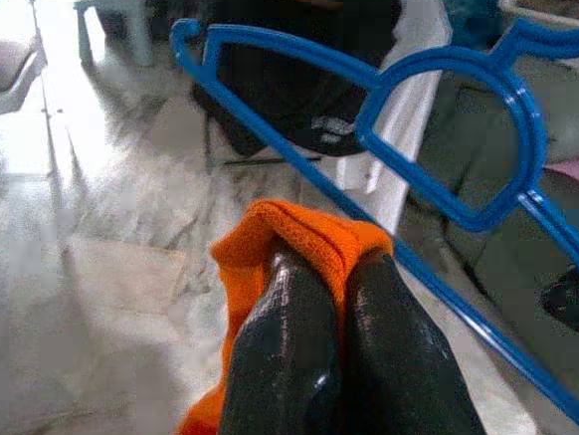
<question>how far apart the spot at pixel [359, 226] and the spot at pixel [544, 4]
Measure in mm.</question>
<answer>1285</answer>
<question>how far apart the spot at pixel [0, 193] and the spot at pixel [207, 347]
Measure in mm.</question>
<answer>707</answer>
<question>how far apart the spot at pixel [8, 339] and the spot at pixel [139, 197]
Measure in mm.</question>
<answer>478</answer>
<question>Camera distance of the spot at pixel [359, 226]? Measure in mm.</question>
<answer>83</answer>
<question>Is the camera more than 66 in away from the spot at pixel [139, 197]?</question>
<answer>No.</answer>
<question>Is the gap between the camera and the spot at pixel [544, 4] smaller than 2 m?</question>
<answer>Yes.</answer>
